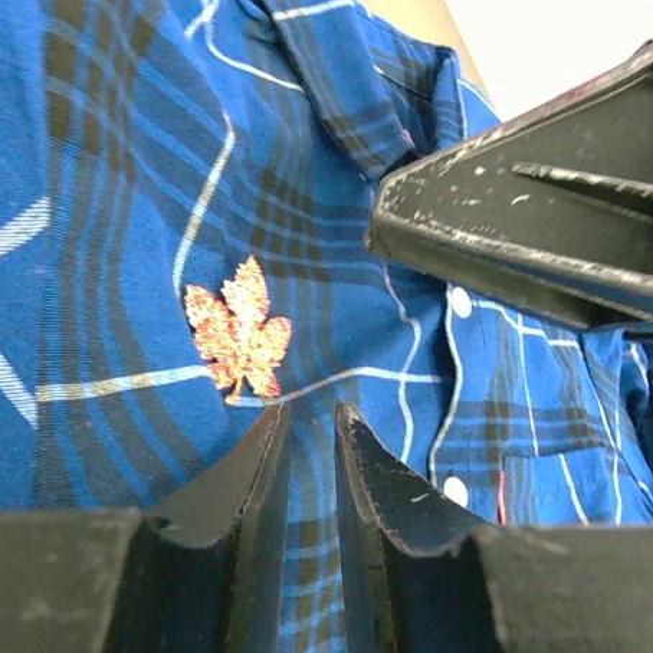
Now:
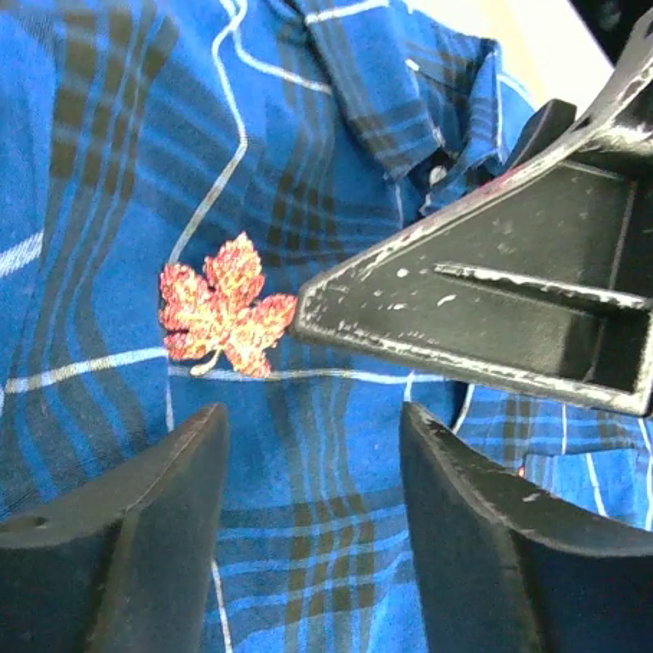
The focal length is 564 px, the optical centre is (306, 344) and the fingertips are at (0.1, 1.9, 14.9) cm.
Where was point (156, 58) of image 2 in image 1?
[143, 28]
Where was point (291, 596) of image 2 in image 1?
[298, 626]
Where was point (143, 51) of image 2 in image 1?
[130, 17]
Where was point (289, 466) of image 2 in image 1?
[295, 480]
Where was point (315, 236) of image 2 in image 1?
[298, 237]
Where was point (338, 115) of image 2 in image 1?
[312, 114]
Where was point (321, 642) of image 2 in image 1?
out of view
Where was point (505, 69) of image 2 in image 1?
[463, 75]
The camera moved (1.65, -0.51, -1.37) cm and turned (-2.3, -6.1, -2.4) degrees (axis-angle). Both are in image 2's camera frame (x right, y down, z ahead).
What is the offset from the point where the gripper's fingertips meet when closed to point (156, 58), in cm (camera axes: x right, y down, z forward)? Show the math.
Same point in image 1: (143, 28)
Lens distortion: small
With the camera's turn undone = (143, 28) rotated by (2.3, 6.1, 2.4) degrees = (217, 0)
Parallax in x = 217 - 156 = 61 px
Pixels from centre = 217 - 306 = -89 px
Depth = (focal length × move right - pixels from centre × move ahead) / parallax = (564 × 1.65 - (-89) × (-1.37)) / 61 = (930.6 - 121.93) / 61 = 808.67 / 61 = 13.3 cm
Right of the camera = (x - centre x) × depth / focal length = (156 - 306) × 13.3 / 564 = -3.5 cm
Down from the camera = (y - centre y) × depth / focal length = (58 - 344) × 13.3 / 564 = -6.7 cm
Offset = (right, down, depth) - fingertips = (-3.5, -6.7, 13.3) - (0.1, 1.9, 14.9) = (-3.6, -8.6, -1.6) cm
Would the fingertips close on that exact spot? no
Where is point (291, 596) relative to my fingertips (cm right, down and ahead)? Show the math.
Same point in image 1: (298, 626)
Lens distortion: small
With the camera's turn undone = (298, 626) rotated by (2.3, 6.1, 2.4) degrees = (347, 600)
Parallax in x = 347 - 291 = 56 px
Pixels from centre = 347 - 306 = 41 px
Depth = (focal length × move right - pixels from centre × move ahead) / parallax = (564 × 1.65 - 41 × (-1.37)) / 56 = (930.6 - (-56.17)) / 56 = 986.77 / 56 = 17.6 cm
Right of the camera = (x - centre x) × depth / focal length = (291 - 306) × 17.6 / 564 = -0.5 cm
Down from the camera = (y - centre y) × depth / focal length = (596 - 344) × 17.6 / 564 = 7.9 cm
Offset = (right, down, depth) - fingertips = (-0.5, 7.9, 17.6) - (0.1, 1.9, 14.9) = (-0.6, 6.0, 2.7) cm
Would the fingertips close on that exact spot? no
